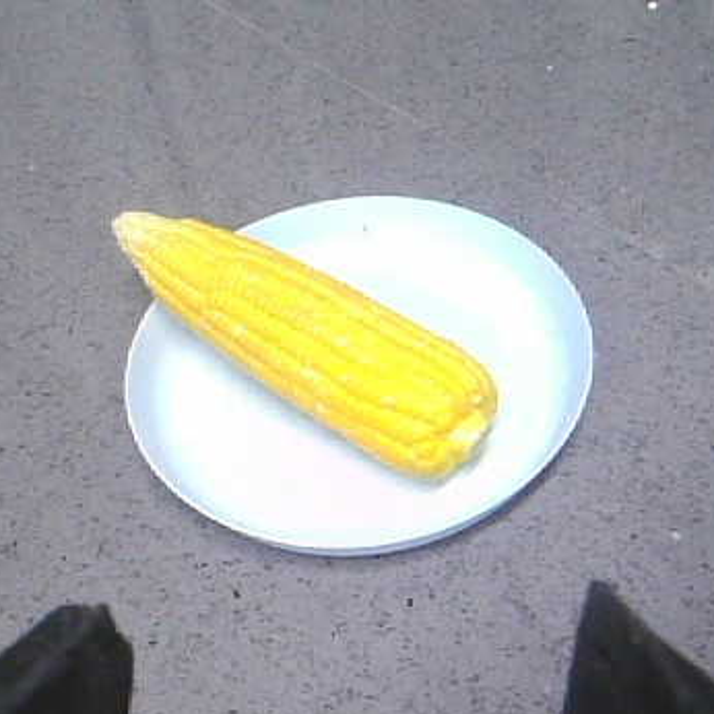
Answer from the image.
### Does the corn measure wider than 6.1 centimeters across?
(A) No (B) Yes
(A) No

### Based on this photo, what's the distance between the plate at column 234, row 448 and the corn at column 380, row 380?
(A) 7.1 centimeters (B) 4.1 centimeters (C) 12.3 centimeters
(A) 7.1 centimeters

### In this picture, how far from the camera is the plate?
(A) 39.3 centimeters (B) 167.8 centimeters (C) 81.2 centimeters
(A) 39.3 centimeters

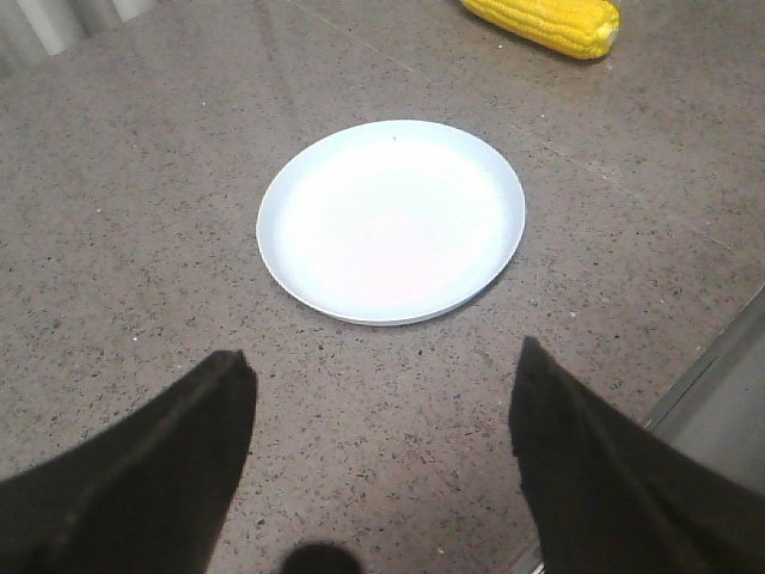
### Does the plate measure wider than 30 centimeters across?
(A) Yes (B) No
(B) No

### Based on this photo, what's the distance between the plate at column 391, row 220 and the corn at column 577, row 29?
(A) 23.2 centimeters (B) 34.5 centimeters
(A) 23.2 centimeters

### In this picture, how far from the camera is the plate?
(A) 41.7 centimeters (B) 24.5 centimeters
(A) 41.7 centimeters

